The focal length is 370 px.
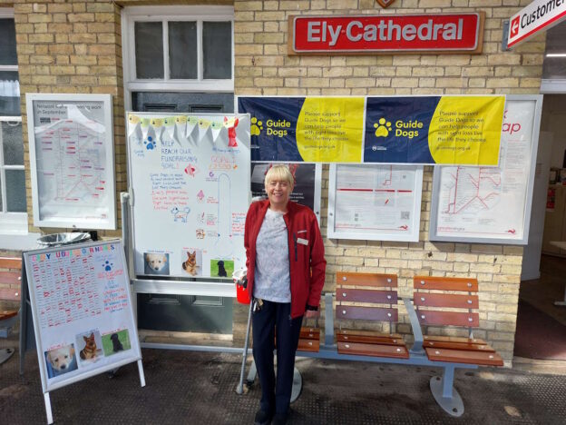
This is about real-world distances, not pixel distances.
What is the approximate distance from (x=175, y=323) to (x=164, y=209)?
1415mm

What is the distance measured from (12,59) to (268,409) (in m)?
4.20

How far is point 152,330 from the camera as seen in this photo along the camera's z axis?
13.3 feet

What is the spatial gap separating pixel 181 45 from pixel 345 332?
10.1ft

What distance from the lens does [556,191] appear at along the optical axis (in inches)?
304

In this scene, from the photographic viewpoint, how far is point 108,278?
9.87 ft

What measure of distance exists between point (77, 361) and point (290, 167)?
2.33m

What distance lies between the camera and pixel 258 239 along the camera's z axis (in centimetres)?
261

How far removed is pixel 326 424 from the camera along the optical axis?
2752 mm

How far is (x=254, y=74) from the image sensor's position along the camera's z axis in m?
3.41

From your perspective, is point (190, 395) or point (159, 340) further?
point (159, 340)

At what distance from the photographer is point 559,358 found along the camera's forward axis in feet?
12.1

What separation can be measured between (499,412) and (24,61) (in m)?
5.22

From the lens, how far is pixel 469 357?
283 centimetres

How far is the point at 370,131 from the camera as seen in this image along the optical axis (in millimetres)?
3344

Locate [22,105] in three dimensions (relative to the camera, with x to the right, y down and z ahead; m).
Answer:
(-2.56, -1.05, 3.67)

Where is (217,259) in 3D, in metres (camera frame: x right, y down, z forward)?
(-0.59, 0.42, 3.33)

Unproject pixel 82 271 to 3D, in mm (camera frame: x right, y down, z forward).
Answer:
(-1549, 460, 2893)

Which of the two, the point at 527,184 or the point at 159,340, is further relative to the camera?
the point at 159,340

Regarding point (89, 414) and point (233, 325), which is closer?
point (89, 414)

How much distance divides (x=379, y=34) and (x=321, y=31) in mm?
502
